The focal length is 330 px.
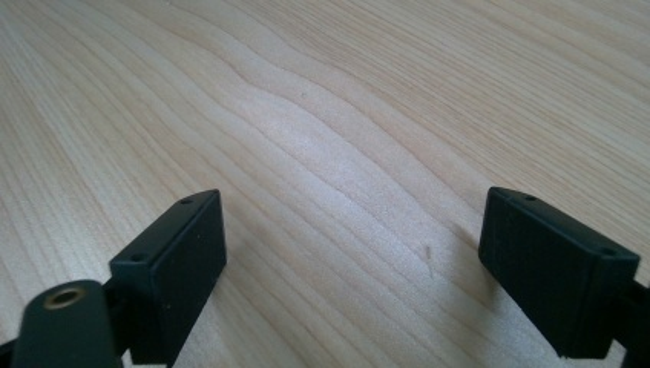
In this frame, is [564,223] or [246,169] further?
[246,169]

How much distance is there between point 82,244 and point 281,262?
0.063 m

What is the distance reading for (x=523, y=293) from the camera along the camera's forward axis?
73 mm

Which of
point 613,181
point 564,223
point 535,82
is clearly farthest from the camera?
point 535,82

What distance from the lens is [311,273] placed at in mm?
100

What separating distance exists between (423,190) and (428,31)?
8.5 centimetres

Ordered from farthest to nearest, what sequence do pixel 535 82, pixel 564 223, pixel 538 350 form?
pixel 535 82, pixel 538 350, pixel 564 223

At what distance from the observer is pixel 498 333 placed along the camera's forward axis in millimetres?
92

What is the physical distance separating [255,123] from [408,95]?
6.2cm

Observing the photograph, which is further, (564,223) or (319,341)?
(319,341)

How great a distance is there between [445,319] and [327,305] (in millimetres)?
33

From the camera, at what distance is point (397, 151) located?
0.121 m

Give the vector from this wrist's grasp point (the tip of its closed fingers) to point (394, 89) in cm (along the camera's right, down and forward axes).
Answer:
(2.0, -4.5, 2.3)

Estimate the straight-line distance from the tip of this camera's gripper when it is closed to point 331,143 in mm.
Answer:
24

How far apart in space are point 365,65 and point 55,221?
127mm

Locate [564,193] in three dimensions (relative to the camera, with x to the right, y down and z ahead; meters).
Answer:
(0.082, 0.004, 0.113)

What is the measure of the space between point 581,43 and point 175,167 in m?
0.182

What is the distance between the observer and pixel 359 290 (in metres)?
0.097

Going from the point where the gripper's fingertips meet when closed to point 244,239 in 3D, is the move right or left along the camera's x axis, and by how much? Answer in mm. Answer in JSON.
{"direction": "left", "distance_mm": 34}

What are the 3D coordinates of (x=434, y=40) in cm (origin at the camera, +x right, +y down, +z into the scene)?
(5.0, -6.5, 15.1)

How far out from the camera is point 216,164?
118mm

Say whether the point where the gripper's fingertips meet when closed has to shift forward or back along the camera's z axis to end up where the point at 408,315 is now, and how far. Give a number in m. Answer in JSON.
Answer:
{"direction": "back", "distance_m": 0.018}

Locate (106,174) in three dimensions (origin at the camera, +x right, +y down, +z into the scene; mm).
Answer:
(-76, -3, 116)

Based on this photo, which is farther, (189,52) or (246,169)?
(189,52)

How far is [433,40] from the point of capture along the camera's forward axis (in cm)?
15.1

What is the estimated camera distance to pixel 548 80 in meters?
0.139

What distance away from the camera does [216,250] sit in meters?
0.083
